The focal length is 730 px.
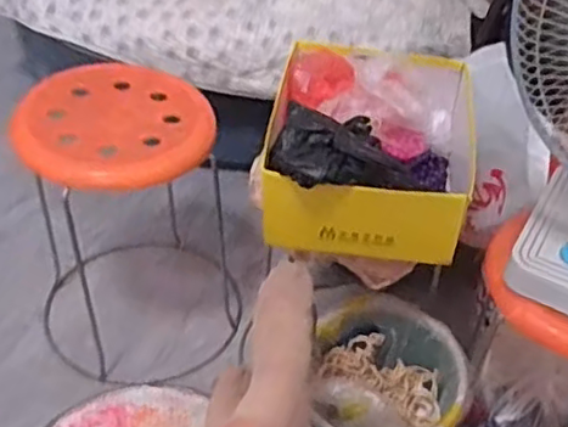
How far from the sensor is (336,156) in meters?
0.863

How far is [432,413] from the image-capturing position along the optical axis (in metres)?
1.046

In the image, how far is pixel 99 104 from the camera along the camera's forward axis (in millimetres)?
1185

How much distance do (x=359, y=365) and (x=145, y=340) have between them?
0.469 metres

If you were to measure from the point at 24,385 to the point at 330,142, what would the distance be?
734 millimetres

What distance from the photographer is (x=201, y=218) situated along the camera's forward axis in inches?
62.46

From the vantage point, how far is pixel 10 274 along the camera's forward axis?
4.889ft

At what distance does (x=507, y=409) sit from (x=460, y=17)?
937 millimetres

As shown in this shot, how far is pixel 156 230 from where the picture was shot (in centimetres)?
158.2

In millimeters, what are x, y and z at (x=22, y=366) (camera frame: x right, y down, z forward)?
(-450, 270, 1318)

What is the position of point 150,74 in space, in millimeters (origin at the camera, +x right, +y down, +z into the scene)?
(-207, -214, 1255)

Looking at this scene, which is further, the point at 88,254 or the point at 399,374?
the point at 88,254

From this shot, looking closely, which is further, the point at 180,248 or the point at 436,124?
the point at 180,248

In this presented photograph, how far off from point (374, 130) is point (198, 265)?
0.668m

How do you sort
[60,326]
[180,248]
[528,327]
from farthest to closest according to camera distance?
[180,248] → [60,326] → [528,327]

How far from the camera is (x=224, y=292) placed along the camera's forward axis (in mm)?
1375

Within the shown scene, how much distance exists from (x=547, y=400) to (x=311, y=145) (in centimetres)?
56.9

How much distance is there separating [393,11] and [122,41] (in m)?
0.569

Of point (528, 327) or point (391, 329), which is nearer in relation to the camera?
point (528, 327)

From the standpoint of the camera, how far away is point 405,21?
5.374 feet

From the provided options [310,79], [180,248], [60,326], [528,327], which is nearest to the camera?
[528,327]

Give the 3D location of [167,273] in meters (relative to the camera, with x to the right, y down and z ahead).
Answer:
(-0.233, 0.125, 1.527)

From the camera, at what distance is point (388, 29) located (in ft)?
5.235
